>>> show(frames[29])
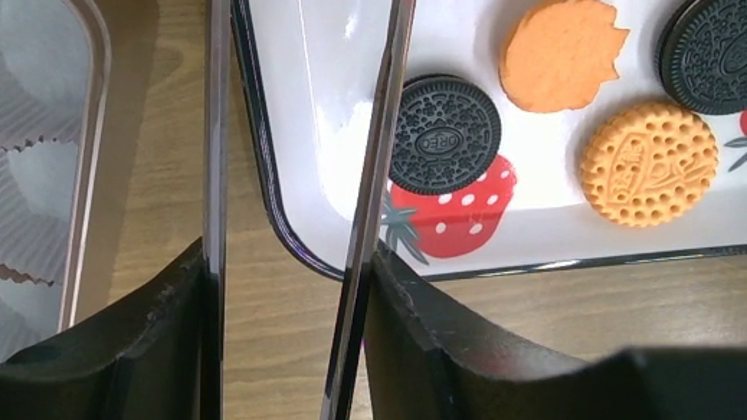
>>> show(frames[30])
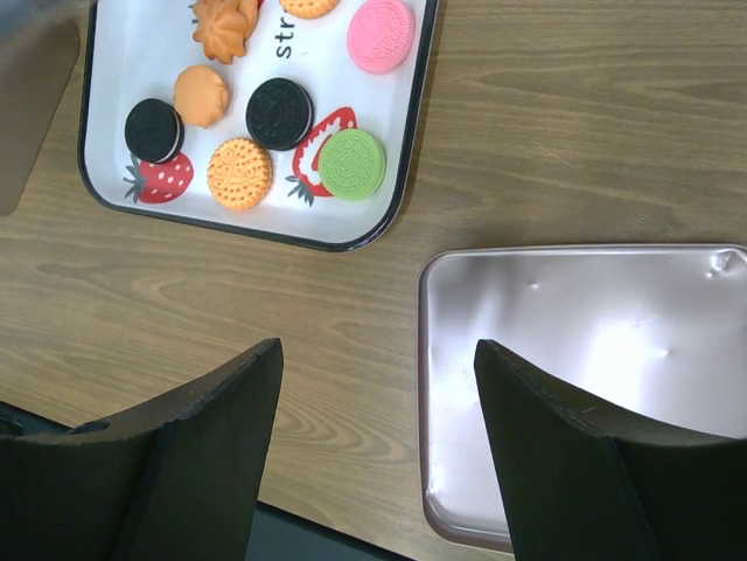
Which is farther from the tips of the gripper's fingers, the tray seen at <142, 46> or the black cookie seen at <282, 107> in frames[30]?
tray

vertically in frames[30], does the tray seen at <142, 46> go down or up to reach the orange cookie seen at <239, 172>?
down

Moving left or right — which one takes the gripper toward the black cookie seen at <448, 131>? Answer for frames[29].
right

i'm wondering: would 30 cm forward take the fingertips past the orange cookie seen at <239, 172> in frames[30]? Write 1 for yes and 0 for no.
1

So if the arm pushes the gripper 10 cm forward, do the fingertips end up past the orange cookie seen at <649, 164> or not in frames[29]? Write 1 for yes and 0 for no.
1

